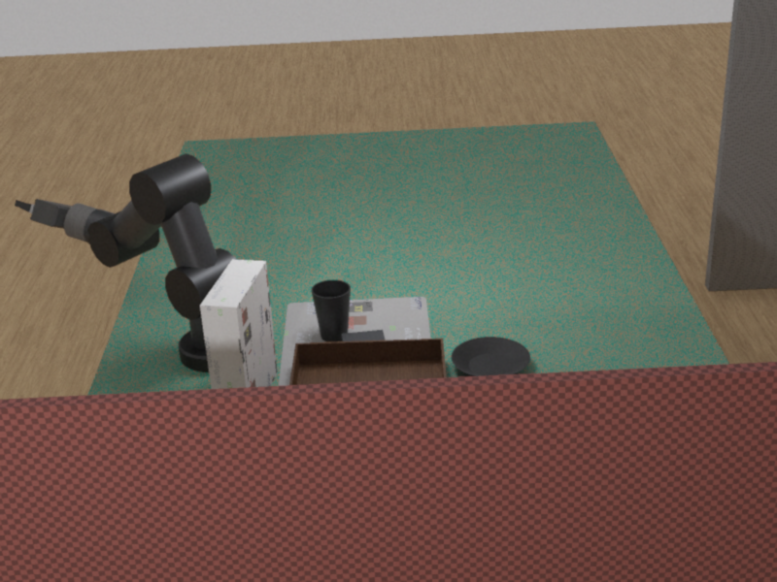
> What distance is the plate @ 490,356 from the camera at in feet?
approx. 6.8 feet
> Along the viewing direction, how far away is the cup @ 332,308 in feet?
approx. 6.9 feet
> camera to the point at 271,353 distance pls
Measure in feet.
approx. 6.6 feet
> Tell which is farther away: the point at 16,510 or the box @ 240,328.
the box @ 240,328
> depth check: the point at 71,235 vs the point at 29,61, which is farther
the point at 29,61
> Please tell me the depth of the point at 253,120 as seen from the camera. Measure in feet.
approx. 16.9 feet
